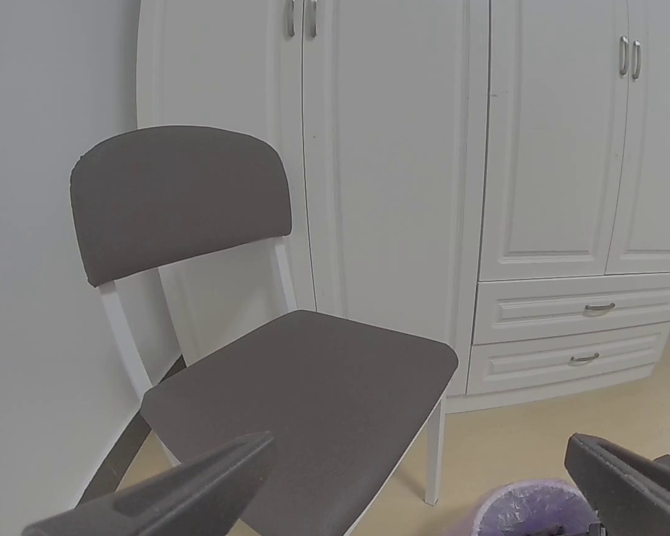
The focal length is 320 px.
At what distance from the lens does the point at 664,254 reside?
647mm

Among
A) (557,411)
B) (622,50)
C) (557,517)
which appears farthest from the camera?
(557,411)

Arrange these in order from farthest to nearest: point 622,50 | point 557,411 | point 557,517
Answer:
point 557,411 → point 622,50 → point 557,517

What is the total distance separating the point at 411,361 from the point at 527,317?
489 millimetres

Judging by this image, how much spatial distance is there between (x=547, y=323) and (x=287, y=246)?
720 millimetres

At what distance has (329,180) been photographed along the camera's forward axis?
0.693 meters

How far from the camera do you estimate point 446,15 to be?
0.554 m

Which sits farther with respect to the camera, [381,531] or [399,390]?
[381,531]

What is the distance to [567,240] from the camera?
26.67 inches

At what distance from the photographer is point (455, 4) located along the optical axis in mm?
542

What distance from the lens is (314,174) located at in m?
0.691

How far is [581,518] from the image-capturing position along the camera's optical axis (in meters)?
0.324

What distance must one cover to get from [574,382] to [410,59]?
1069 mm

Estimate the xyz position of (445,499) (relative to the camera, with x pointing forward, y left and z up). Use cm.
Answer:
(61.7, -23.5, -55.3)

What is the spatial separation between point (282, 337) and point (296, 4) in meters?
0.675

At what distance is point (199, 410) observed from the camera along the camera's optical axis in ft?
1.339

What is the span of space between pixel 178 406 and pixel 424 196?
60.6cm

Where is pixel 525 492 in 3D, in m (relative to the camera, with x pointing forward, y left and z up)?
(0.388, -0.292, -0.373)

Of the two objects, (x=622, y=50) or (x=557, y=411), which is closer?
(x=622, y=50)

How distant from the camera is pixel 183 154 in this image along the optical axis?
19.20 inches

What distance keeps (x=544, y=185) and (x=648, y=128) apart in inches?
14.91

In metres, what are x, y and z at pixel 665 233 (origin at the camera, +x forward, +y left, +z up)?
(0.628, -0.967, 0.120)

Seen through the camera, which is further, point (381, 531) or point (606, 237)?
point (606, 237)
